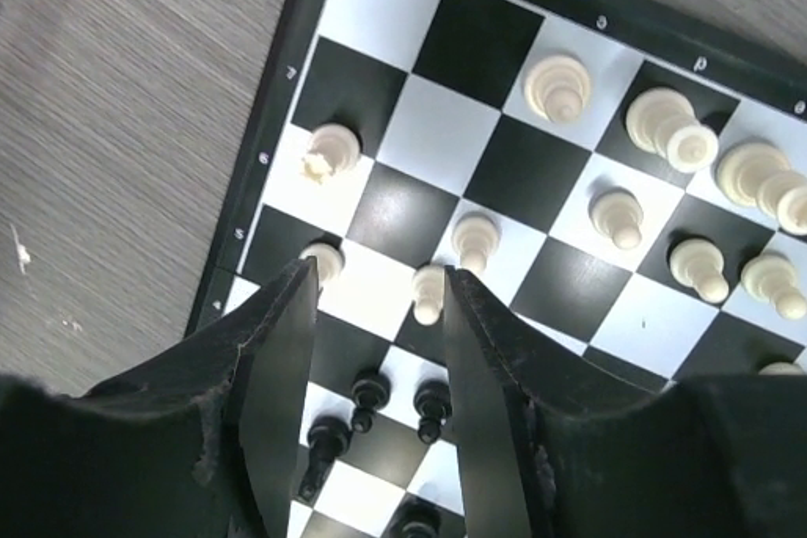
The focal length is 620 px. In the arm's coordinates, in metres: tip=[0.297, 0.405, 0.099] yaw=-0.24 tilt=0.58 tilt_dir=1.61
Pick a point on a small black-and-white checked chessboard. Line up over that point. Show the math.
Small black-and-white checked chessboard: at (419, 18)
Going straight down, the gripper lands at: (414, 201)
Offset right in the image ≈ 0.001 m
Offset up in the image ≈ 0.060 m
Image right, in the arm's axes = (cos(yaw), sin(yaw)) = (cos(-0.24), sin(-0.24)) = (0.971, -0.238)
Image up, in the arm's axes = (-sin(yaw), cos(yaw)) = (0.238, 0.971)
Move = offset right · image right + offset up · image up = 0.001 · (0.971, -0.238) + 0.060 · (0.238, 0.971) = (0.015, 0.058) m
Target = tip + move = (0.297, 0.405) + (0.015, 0.058) = (0.312, 0.463) m
Length of the move = √(0.015² + 0.058²) = 0.060 m
Lined up before moving (within 0.02 m)? 0.060 ≥ 0.02, so no
